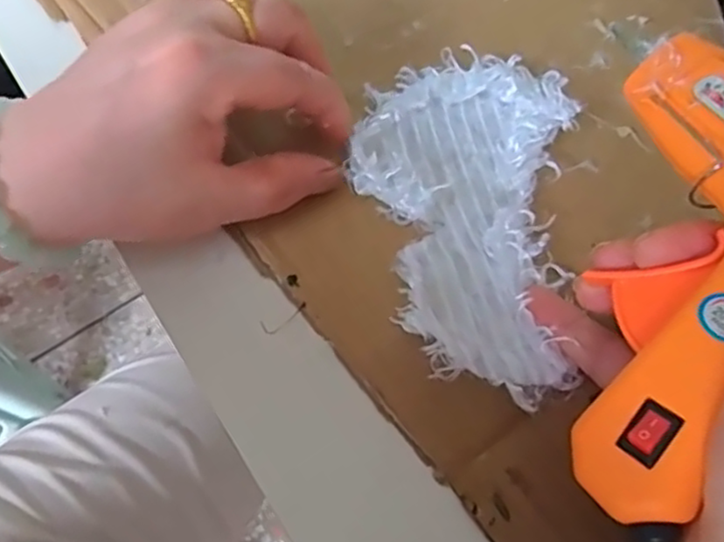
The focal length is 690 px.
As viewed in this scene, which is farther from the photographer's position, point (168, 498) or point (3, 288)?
point (3, 288)

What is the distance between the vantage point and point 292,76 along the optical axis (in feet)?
0.777

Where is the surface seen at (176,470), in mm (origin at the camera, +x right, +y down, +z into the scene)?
(-115, 124, 428)

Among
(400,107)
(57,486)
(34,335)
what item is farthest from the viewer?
(34,335)

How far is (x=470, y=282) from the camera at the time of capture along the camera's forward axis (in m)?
0.251

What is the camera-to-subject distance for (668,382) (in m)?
0.181

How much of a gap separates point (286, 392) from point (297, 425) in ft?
0.084

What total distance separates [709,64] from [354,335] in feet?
0.462

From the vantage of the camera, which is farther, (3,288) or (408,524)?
(3,288)

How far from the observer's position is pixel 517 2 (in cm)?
31.5

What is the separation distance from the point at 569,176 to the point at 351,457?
30.8cm

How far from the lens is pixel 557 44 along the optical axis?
0.995ft

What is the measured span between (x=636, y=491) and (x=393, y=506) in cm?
33.5

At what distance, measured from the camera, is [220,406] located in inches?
20.54

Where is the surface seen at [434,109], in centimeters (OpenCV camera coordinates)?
(3.0, -6.6, 28.3)

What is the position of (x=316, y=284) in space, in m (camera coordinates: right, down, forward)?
(-0.017, 0.005, 0.256)

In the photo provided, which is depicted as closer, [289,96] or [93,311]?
[289,96]

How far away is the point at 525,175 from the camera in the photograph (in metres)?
0.266

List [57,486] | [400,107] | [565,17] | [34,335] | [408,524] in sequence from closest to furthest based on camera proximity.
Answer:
[400,107] < [565,17] < [57,486] < [408,524] < [34,335]

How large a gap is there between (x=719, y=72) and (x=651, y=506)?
121mm

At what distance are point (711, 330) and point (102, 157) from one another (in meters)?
0.183

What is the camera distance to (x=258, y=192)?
0.803 feet

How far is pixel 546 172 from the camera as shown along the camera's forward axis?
0.267 meters
